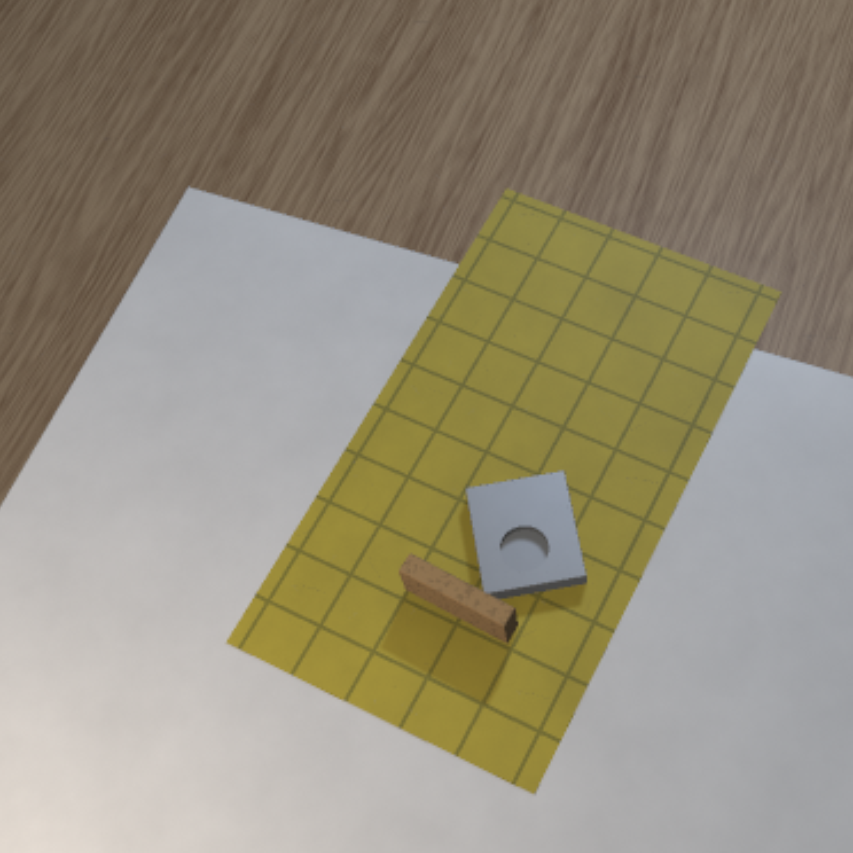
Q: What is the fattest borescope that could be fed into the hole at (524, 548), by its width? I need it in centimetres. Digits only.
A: 3.6
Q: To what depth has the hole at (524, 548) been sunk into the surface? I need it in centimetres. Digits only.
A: 0.7
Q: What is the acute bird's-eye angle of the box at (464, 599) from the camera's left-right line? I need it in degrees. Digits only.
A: 32
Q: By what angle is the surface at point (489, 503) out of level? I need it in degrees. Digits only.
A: 0
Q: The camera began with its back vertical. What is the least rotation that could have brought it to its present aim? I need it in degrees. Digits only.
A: 61
